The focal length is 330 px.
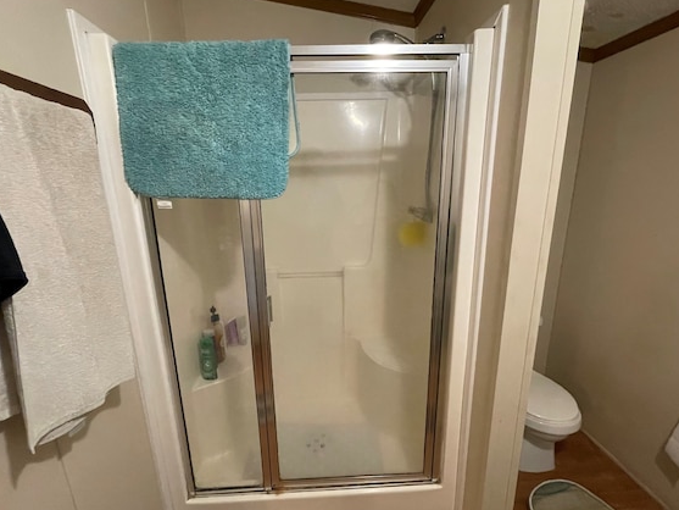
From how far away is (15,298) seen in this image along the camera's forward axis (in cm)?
53

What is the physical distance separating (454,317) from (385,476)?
0.78 meters

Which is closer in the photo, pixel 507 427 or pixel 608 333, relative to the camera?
pixel 507 427

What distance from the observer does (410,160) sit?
69.0 inches

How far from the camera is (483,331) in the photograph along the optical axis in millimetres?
1162

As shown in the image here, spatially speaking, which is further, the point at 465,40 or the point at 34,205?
the point at 465,40

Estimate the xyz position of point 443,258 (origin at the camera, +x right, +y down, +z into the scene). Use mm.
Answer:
(373, 12, 1223)

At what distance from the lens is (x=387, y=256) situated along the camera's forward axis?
199cm

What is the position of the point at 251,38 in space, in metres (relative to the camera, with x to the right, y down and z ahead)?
(-0.45, -1.11, 1.70)

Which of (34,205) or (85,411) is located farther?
(85,411)

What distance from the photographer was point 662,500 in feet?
5.13

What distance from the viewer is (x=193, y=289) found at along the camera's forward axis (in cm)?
150

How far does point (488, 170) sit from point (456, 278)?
0.37 metres

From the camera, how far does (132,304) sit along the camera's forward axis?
105cm

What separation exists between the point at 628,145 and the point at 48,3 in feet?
7.42

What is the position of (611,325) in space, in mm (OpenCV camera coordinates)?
(1410, 367, 1789)

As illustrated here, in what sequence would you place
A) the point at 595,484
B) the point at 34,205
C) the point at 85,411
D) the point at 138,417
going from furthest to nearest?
1. the point at 595,484
2. the point at 138,417
3. the point at 85,411
4. the point at 34,205

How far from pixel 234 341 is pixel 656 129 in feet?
7.23

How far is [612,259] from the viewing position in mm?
1767

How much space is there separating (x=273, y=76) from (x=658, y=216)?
5.74 feet

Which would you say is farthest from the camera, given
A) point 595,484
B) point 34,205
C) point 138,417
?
point 595,484

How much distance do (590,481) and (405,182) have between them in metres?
1.76

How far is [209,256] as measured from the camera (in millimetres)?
1621
